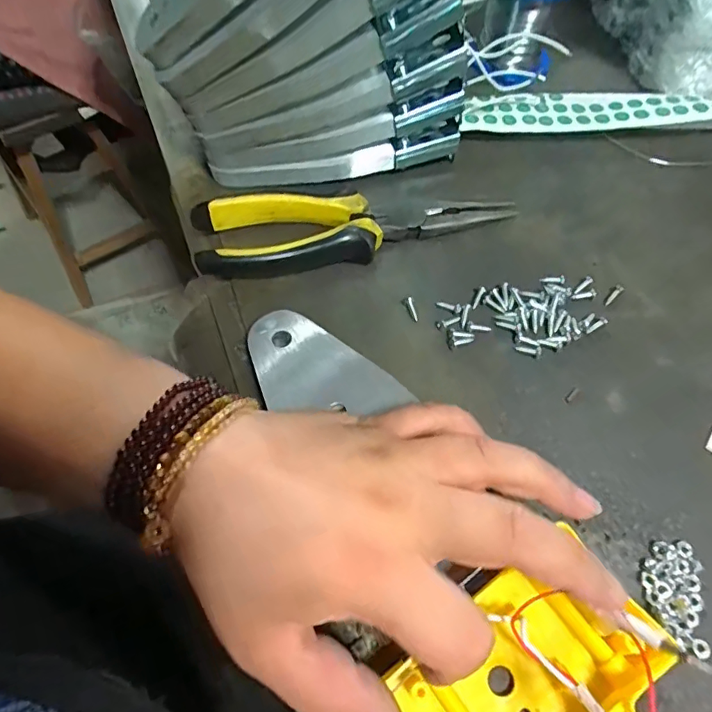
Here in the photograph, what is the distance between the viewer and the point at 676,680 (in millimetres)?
202

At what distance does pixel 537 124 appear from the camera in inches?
13.61

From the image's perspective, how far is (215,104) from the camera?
0.271 metres

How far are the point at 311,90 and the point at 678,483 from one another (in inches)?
10.84

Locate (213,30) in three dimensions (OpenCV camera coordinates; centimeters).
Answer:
(-6.8, -15.6, 23.9)

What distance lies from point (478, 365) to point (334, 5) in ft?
0.631

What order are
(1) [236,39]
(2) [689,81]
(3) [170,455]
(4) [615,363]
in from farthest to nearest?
(2) [689,81] > (4) [615,363] > (1) [236,39] > (3) [170,455]

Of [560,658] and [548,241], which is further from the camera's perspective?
[548,241]

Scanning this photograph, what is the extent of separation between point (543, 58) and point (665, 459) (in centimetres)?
33.1

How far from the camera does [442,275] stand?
0.950 feet

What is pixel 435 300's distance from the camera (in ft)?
0.929

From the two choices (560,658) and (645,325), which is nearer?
(560,658)

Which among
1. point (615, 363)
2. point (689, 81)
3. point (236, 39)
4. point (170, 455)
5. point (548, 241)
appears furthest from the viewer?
point (689, 81)

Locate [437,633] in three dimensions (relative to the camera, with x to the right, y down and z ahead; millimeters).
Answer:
(25, 85, 154)

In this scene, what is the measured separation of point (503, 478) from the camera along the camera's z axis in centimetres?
18.0

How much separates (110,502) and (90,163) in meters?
1.227

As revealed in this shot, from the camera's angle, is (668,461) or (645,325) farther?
(645,325)

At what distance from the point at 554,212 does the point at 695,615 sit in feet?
0.760

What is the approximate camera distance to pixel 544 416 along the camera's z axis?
256 millimetres

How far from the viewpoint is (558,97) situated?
0.358 metres

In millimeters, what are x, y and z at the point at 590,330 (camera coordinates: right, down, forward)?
(131, -14, 279)

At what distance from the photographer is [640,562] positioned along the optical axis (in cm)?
22.2

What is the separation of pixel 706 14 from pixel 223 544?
1.406ft
